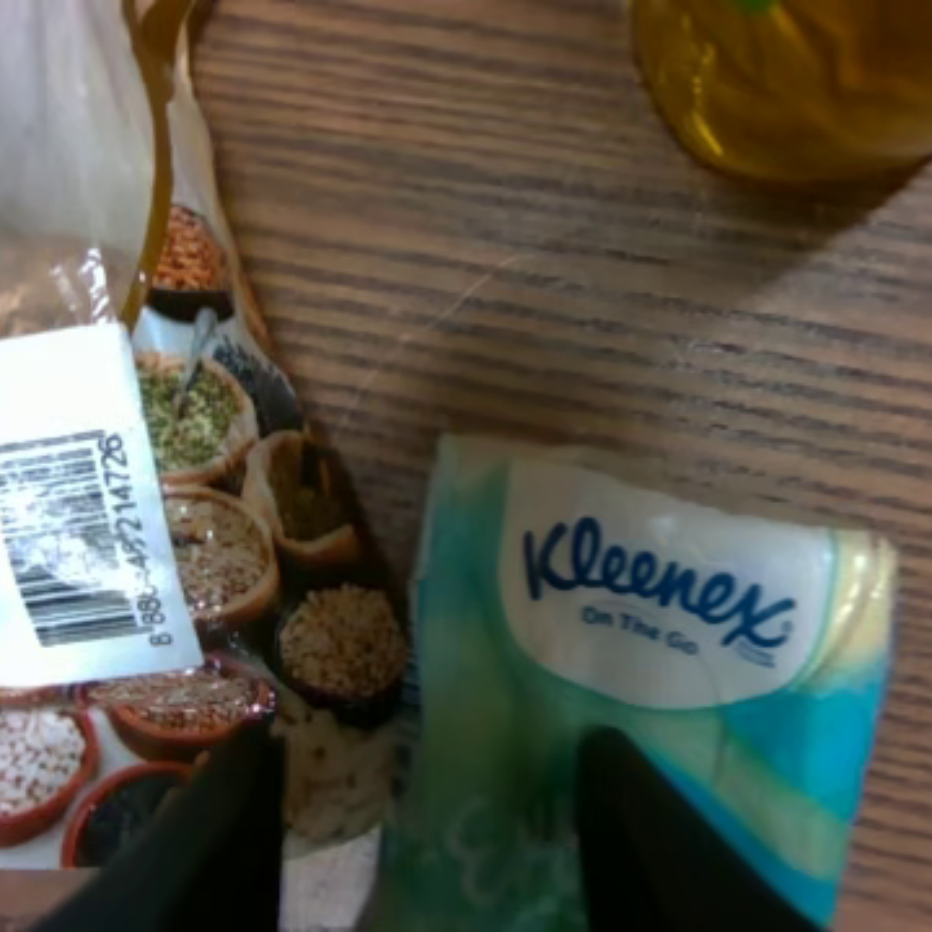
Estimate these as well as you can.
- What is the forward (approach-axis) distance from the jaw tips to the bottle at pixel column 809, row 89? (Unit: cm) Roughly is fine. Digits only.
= 2
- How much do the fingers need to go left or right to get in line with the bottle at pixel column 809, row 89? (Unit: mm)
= 36 to the right
